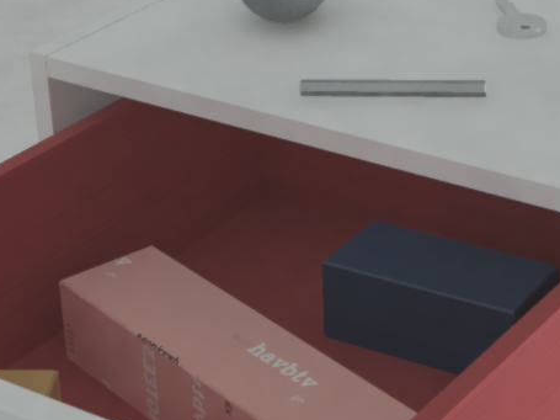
depth margin the spot at pixel <159, 243> over the spot at pixel <459, 80> = 124 mm
estimated depth of the block near <427, 294> = 712 mm
3D dist the block near <427, 294> to the spot at pixel <459, 80> = 89 mm
camera range to the spot at pixel <128, 47> = 742 mm
the spot at pixel <10, 376> depth estimate = 684 mm
distance the spot at pixel <366, 239> to the key near <517, 21> = 111 mm
the spot at pixel <366, 239> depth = 750 mm
